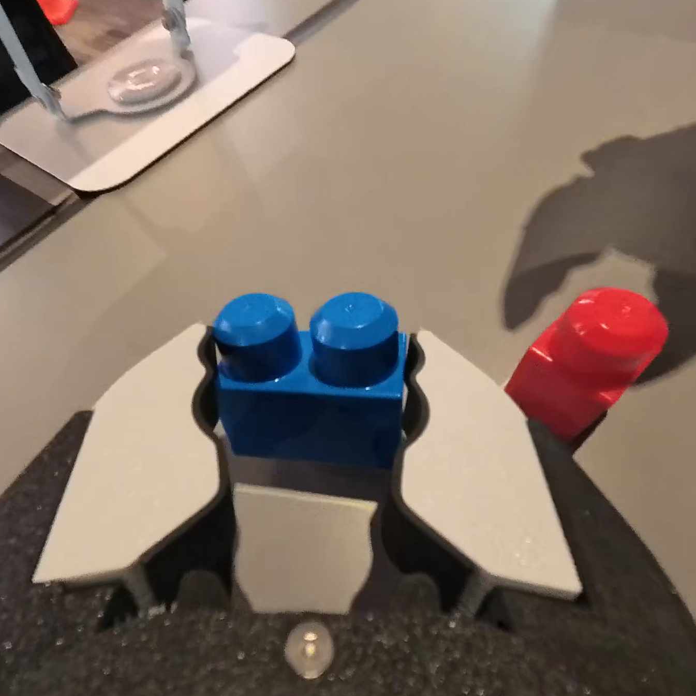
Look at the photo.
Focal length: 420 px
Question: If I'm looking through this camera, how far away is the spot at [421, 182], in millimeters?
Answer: Around 265 mm.

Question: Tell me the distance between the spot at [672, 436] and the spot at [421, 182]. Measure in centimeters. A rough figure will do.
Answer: Roughly 18 cm.

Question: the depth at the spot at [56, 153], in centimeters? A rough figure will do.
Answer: 30 cm, roughly.

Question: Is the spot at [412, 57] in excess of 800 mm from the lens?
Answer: no

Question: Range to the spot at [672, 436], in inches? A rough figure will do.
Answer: It's roughly 7 in from the lens.

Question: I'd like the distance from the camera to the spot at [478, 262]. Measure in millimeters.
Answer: Around 228 mm.

